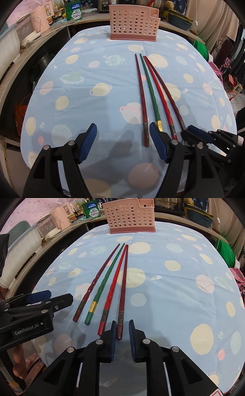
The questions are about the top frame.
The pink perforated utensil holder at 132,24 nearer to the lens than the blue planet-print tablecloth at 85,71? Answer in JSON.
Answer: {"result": false}
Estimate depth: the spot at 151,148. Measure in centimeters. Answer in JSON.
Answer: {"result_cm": 13.1}
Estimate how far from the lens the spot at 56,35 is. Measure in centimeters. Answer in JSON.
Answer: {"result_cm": 40.9}
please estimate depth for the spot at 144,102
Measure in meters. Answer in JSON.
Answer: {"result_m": 0.172}
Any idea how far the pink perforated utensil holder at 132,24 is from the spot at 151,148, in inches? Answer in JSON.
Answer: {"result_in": 14.4}
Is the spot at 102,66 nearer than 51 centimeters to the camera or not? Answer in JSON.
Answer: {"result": true}
